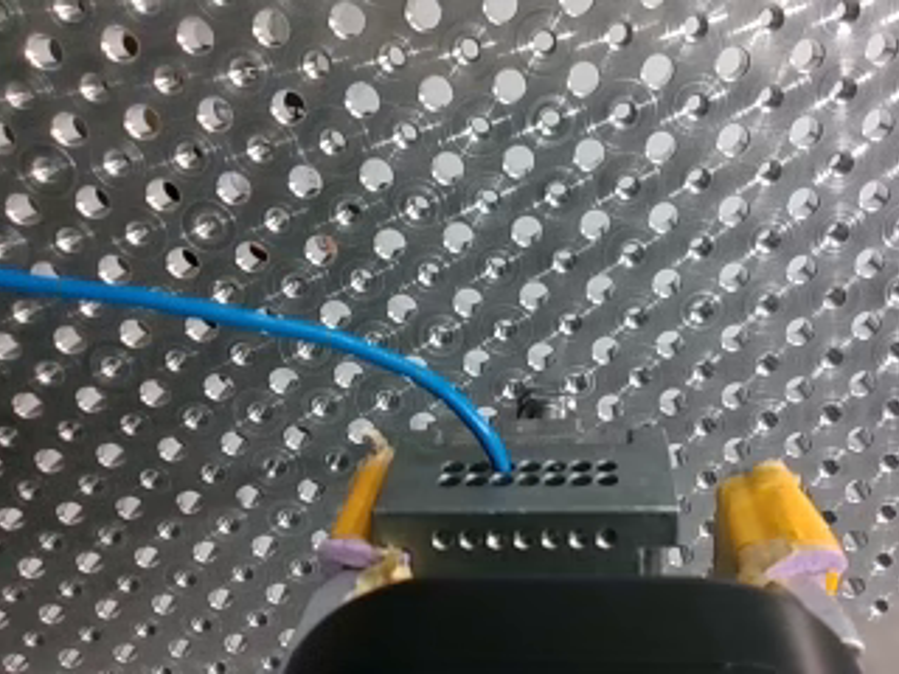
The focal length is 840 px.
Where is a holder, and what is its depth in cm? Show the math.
Location: (529, 520)
Endpoints: (374, 515), (674, 504)
Apparent size = sqrt((674 - 374)^2 + (515 - 504)^2) = 300 px
Actual size ≈ 4.5 cm
Depth = focal length * actual size / apparent size = 840 * 4.5 / 300 = 12.6 cm
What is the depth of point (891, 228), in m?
0.247
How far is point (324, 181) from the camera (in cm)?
23.8
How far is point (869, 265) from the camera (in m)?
0.252
